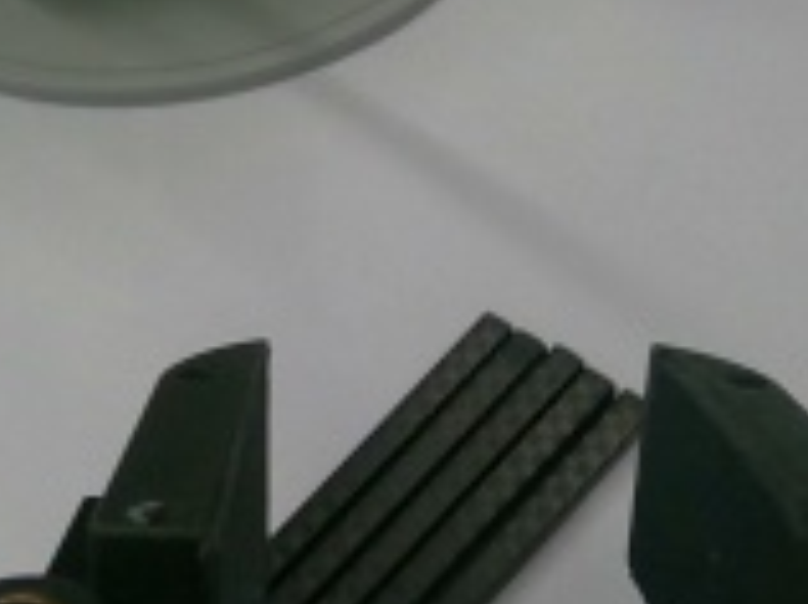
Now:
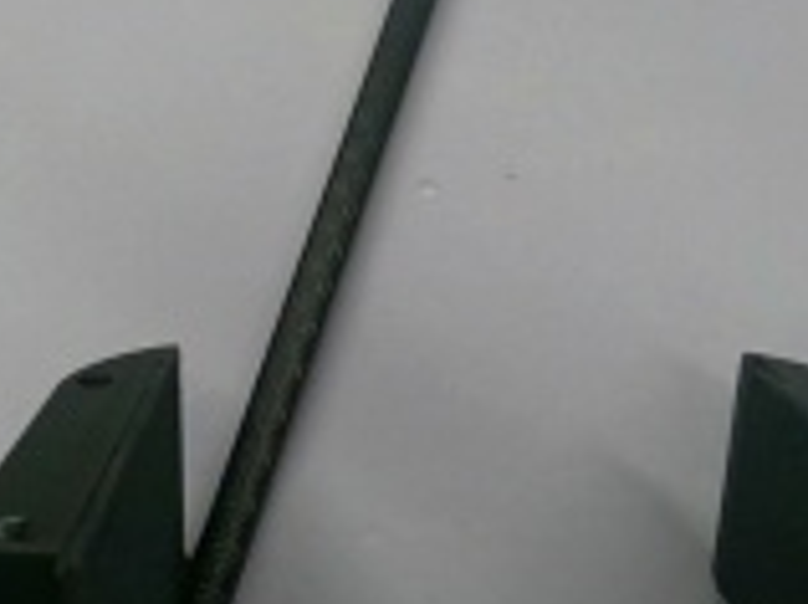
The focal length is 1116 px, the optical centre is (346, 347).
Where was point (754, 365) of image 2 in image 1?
on the gripper
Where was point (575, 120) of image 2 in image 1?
out of view
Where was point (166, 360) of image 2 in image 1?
on the gripper
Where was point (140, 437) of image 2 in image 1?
on the gripper
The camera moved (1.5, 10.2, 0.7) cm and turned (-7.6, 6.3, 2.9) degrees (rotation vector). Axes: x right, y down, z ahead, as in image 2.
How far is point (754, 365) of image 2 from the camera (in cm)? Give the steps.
In image 1: it moves with the camera, so can't triangulate
Depth by eye ≈ 9.1 cm
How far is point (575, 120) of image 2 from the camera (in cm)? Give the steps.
In image 1: out of view, so can't triangulate
Depth by eye ≈ 13.6 cm
